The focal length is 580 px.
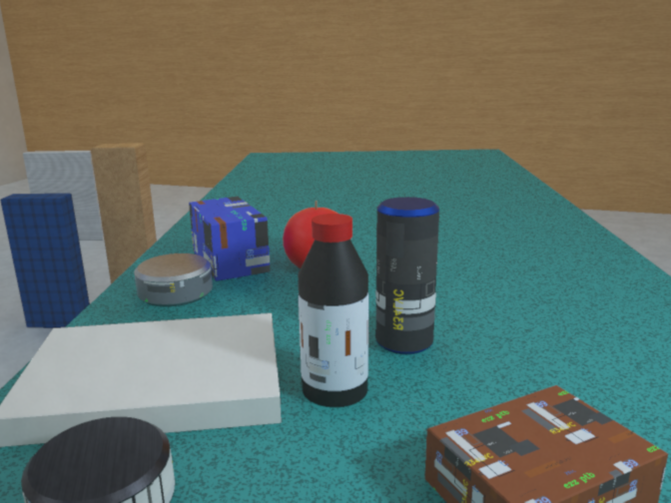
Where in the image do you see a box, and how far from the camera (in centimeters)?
[230,237], 68.8 centimeters

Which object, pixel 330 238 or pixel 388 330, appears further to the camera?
pixel 388 330

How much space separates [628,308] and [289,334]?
34.9cm

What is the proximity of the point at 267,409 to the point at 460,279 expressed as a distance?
13.50 inches

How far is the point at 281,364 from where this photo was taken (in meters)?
0.511

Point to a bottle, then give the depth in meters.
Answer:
[334,315], 0.424 meters

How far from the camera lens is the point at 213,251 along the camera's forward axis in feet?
2.245

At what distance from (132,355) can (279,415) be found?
14.2 centimetres

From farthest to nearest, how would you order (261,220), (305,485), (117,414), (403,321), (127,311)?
(261,220) → (127,311) → (403,321) → (117,414) → (305,485)

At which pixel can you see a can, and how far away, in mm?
[173, 279], 617 mm

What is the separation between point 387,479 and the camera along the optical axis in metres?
0.375

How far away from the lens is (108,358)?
474mm

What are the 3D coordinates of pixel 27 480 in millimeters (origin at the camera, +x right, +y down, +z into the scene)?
(-175, 130, 323)

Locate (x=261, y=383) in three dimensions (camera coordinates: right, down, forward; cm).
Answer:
(-5.6, 10.0, 43.7)

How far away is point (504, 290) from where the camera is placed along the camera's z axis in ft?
2.168

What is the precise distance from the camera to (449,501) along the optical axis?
0.352 m

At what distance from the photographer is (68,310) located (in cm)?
200.2

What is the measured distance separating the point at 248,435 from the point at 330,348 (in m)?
0.086

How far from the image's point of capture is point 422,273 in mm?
499

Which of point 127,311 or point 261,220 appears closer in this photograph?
point 127,311
